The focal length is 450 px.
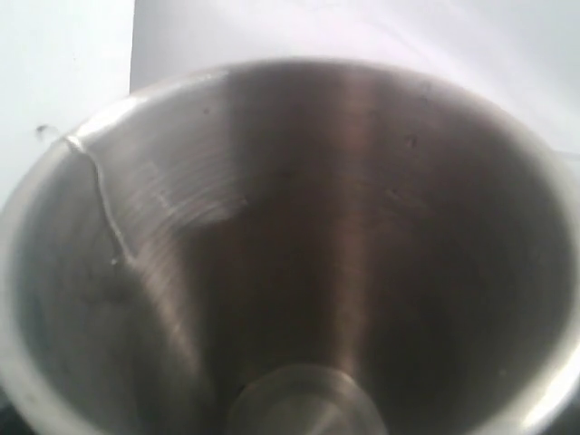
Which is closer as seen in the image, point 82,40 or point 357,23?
point 82,40

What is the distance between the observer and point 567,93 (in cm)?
49.8

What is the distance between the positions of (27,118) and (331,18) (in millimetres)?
305

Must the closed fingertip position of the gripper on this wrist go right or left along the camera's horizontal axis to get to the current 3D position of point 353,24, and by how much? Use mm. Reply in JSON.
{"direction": "right", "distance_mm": 66}

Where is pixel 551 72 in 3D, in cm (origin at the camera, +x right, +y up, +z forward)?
(28.9, 14.0, 49.8)

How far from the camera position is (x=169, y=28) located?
473mm

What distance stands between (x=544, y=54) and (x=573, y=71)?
3.7cm

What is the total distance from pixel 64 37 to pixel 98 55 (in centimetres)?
4.3

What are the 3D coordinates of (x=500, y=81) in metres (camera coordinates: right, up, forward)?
(0.234, 0.131, 0.500)

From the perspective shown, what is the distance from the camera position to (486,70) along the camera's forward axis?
49.8cm

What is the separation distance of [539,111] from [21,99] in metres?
0.500

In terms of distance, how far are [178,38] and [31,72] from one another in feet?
0.643

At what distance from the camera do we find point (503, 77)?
0.499 m

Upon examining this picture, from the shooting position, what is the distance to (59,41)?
0.327 metres

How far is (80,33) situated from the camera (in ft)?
1.137

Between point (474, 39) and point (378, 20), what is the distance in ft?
0.366

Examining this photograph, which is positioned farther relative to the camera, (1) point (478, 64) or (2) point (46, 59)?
(1) point (478, 64)

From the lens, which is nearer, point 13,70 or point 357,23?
point 13,70

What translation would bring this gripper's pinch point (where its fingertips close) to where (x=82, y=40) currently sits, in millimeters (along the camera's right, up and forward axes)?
(-163, 157, 231)

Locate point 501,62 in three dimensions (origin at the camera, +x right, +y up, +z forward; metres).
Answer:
(0.234, 0.150, 0.497)

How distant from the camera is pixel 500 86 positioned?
50.0 centimetres

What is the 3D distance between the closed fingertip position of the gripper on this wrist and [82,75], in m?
0.322

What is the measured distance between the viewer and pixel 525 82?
0.500 meters

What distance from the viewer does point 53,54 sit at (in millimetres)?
325
